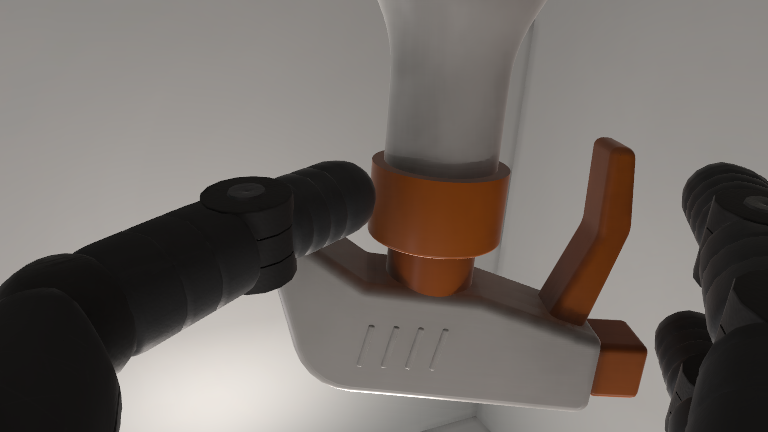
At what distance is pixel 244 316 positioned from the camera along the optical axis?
2.092m

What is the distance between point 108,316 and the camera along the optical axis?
0.255ft

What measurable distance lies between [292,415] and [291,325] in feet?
7.671

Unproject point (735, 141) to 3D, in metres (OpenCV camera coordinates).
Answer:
(0.936, -0.198, 1.587)

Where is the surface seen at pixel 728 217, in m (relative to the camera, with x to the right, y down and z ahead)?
(0.059, 0.000, 0.102)

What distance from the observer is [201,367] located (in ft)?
6.832

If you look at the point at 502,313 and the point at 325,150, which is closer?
the point at 502,313

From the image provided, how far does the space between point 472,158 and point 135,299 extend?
76 mm

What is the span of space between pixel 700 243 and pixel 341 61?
191.1cm

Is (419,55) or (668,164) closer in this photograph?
(419,55)

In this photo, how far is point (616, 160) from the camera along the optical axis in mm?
137

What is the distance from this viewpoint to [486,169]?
0.133 metres

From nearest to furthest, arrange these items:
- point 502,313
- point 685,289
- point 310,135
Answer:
point 502,313 → point 685,289 → point 310,135

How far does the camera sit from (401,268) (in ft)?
0.470

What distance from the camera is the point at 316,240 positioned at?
0.111 m

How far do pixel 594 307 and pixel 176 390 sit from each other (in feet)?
4.874

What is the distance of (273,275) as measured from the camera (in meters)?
0.105

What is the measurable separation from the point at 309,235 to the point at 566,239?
2184mm

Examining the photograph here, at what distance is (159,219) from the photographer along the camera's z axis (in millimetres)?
94

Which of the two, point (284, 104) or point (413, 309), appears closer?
point (413, 309)

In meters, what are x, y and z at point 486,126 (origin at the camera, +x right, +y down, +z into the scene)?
(0.022, -0.019, 0.129)

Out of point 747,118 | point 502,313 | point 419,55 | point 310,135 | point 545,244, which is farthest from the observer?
point 545,244

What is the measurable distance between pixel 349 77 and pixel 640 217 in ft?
3.406
